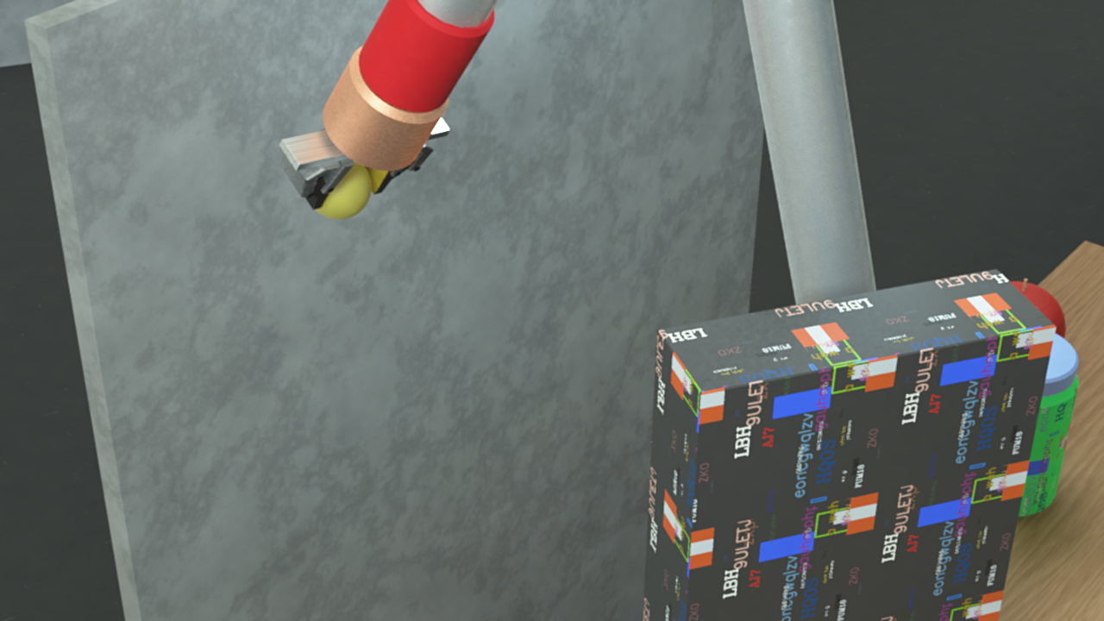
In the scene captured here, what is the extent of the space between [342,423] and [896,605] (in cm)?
54.3

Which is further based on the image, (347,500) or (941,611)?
(347,500)

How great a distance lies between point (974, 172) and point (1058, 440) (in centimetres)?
224.2

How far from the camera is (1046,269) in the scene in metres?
3.076

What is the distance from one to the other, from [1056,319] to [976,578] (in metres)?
0.438

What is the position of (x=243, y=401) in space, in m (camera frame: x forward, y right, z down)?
(1.267, -0.224, 0.066)

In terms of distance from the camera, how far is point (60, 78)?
40.60 inches

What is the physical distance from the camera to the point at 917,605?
97.6cm

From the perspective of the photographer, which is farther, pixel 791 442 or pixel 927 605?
pixel 927 605

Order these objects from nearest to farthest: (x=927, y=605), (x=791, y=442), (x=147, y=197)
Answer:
(x=791, y=442), (x=927, y=605), (x=147, y=197)

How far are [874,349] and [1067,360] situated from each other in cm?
37.7

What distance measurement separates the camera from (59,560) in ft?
7.898

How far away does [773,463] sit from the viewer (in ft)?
2.896

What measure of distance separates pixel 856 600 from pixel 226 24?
1.762 ft

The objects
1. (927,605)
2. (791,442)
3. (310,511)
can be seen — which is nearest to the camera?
(791,442)

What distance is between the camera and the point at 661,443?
0.913 meters

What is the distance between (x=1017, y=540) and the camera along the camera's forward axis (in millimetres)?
1226

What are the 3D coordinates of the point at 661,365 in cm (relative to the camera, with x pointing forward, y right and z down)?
(89.1, 5.6, 2.8)

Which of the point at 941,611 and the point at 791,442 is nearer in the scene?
the point at 791,442

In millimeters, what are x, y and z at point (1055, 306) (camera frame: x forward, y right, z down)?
(1370, 396, -3)

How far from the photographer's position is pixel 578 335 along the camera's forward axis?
5.302ft

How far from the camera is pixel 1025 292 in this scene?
137.1 cm

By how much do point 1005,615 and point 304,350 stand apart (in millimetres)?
536
